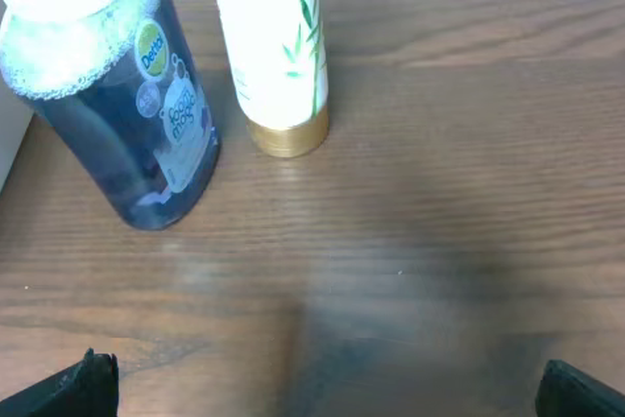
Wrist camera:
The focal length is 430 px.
Q1. Is the separation between the bottle located at (96, 66) and the tool tip below 80 millimeters?
A1. No.

